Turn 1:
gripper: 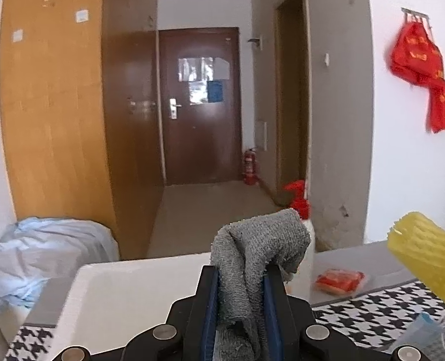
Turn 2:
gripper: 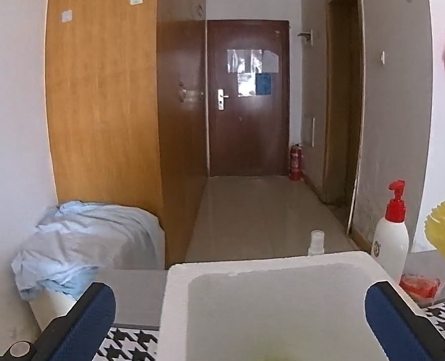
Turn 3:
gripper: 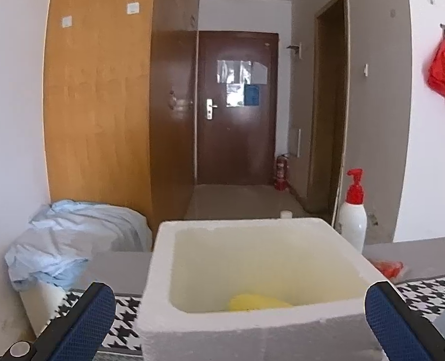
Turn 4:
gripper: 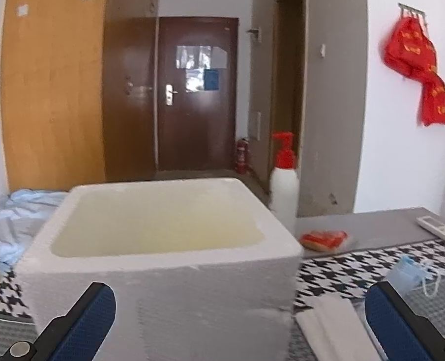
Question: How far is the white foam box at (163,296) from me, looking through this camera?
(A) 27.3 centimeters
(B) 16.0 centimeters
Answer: (B)

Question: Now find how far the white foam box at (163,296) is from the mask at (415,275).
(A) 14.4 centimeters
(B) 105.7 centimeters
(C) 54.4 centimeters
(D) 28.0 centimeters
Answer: (D)

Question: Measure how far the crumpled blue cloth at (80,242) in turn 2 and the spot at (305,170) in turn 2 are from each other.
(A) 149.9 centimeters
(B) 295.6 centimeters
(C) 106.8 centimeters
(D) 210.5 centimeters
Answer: (B)

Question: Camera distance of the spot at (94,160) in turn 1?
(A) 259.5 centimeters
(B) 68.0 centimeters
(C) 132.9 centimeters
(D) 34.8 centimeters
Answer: (C)

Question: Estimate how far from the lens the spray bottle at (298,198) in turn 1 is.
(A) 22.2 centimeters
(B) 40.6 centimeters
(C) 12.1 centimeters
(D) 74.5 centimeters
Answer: (B)

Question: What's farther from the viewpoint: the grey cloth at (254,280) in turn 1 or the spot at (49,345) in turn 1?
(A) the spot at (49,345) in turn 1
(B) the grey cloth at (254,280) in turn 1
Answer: (A)

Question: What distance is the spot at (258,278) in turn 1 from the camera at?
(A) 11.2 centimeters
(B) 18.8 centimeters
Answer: (A)

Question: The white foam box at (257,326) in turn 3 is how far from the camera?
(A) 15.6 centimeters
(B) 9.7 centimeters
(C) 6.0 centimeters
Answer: (A)

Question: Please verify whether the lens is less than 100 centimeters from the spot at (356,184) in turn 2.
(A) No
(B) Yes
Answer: (A)

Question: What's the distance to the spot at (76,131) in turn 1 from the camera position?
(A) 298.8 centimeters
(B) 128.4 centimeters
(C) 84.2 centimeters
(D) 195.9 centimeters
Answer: (B)

